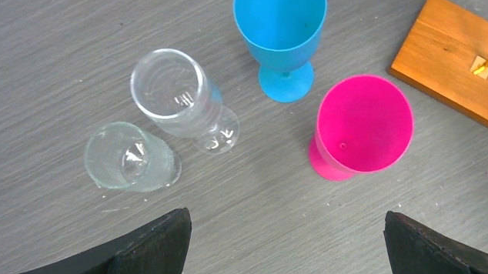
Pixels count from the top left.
If the pink goblet at (362, 127) were slid straight up to the top edge of the photo, would it still be in the left half?
no

If the items were listed from top to bottom as they appear in the image, would the blue goblet at (279, 31) come before the pink goblet at (362, 127)?
yes

Suppose a fan blew on the pink goblet at (362, 127) from the side that faces away from the centre of the picture. Which way would it get pushed, left or right?
left

